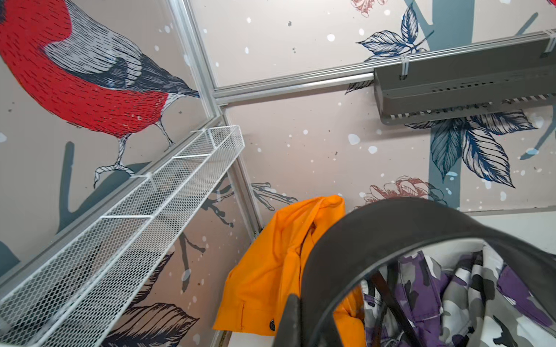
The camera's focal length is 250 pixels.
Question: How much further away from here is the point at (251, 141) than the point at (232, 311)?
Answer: About 16.6 centimetres.

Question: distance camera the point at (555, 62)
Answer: Somewhere near 43.7 centimetres.

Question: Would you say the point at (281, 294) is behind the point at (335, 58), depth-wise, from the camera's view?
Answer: no

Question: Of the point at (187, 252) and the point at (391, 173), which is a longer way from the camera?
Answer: The point at (391, 173) lies farther out.

